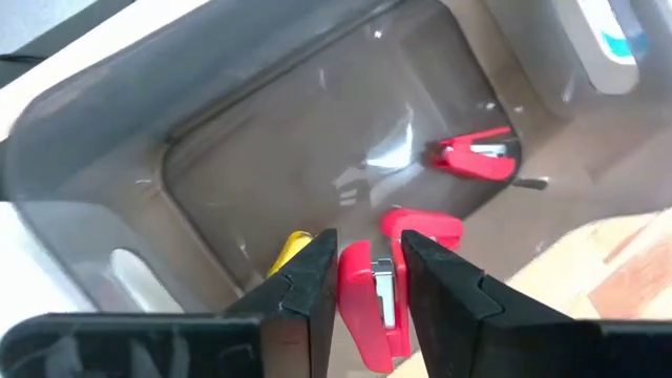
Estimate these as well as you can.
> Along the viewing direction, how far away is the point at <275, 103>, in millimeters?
170
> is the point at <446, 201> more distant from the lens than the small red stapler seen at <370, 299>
yes
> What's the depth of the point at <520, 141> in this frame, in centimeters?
20.0
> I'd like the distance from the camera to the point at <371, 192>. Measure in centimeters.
18.4
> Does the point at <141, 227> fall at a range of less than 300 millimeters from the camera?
yes
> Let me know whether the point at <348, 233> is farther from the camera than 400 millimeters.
no
